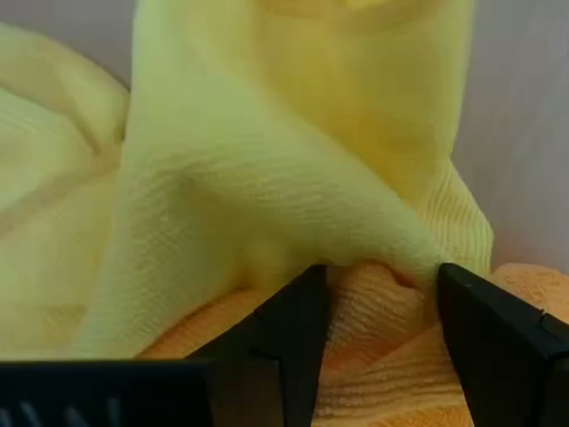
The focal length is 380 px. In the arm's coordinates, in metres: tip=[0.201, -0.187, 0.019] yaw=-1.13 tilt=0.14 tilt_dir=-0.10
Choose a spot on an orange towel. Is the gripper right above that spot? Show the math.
Orange towel: at (390, 386)
Going straight down, the gripper lands at: (377, 284)
Gap right in the picture ≈ 0.000 m
Gap up in the picture ≈ -0.020 m
Picture right, in the arm's axes = (cos(yaw), sin(yaw)) = (cos(-1.13), sin(-1.13)) = (0.427, -0.904)
Picture up, in the arm's axes = (-sin(yaw), cos(yaw)) = (0.904, 0.427)
Move = gap right * picture right + gap up * picture up = 0.000 * (0.427, -0.904) + (-0.020) * (0.904, 0.427) = (-0.018, -0.009) m
Target = tip + move = (0.201, -0.187) + (-0.018, -0.009) = (0.183, -0.196) m
Distance to move = sqrt((-0.018)^2 + (-0.009)^2) = 0.02012 m
Lined up (within 0.02 m)? 0.02012 >= 0.02, so no
